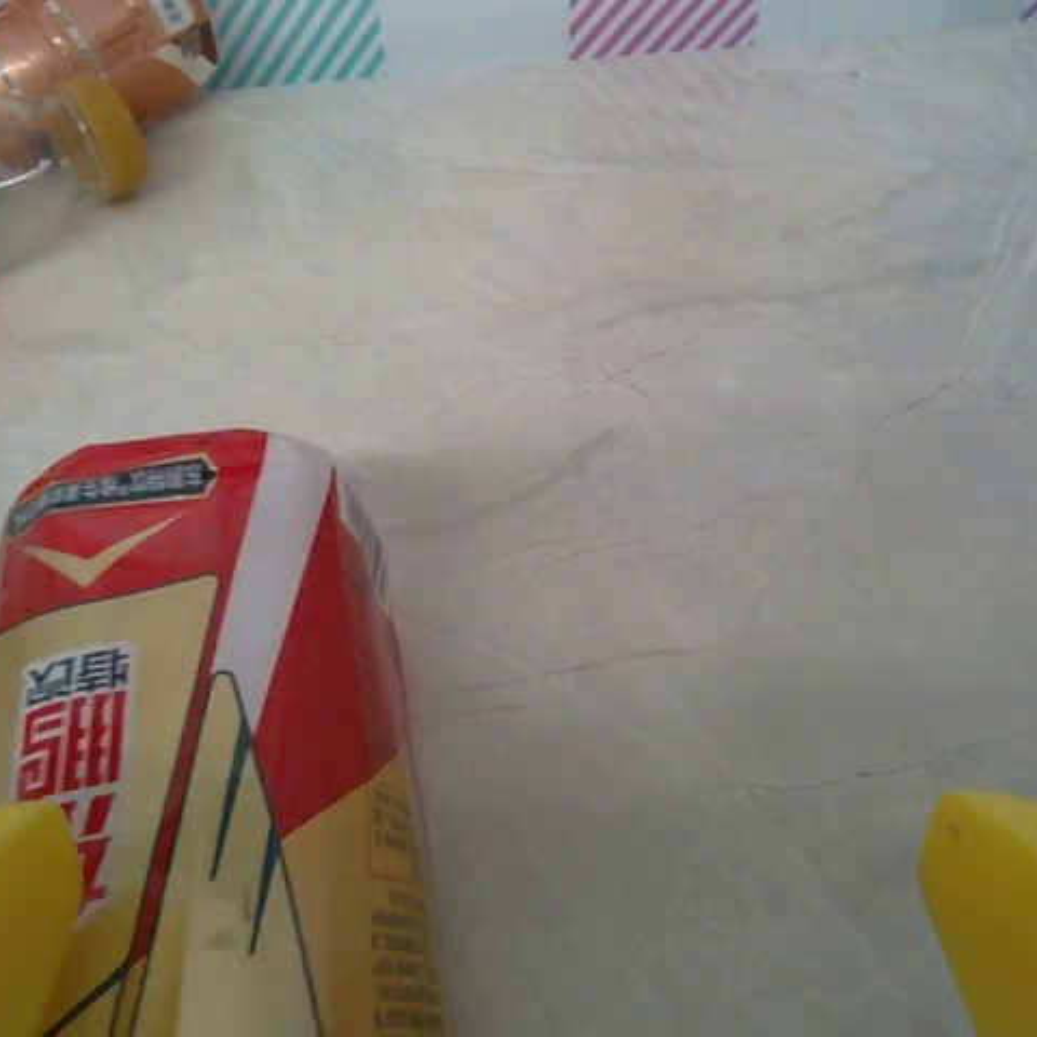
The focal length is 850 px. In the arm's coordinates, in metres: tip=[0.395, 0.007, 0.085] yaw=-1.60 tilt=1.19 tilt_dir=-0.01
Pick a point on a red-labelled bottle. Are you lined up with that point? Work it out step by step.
Red-labelled bottle: at (234, 716)
Where the gripper would land if it went straight down: (516, 1000)
Offset right in the picture ≈ -0.036 m
Offset up in the picture ≈ 0.021 m
Picture right, in the arm's axes = (cos(yaw), sin(yaw)) = (cos(-1.60), sin(-1.60)) = (-0.029, -1.000)
Picture up, in the arm's axes = (-sin(yaw), cos(yaw)) = (1.000, -0.029)
Move = offset right × picture right + offset up × picture up = -0.036 × (-0.029, -1.000) + 0.021 × (1.000, -0.029) = (0.022, 0.035) m
Goal = tip + move = (0.395, 0.007) + (0.022, 0.035) = (0.417, 0.042) m
Length of the move = √(0.022² + 0.035²) = 0.041 m
Lined up (within 0.02 m)? 0.041 ≥ 0.02, so no
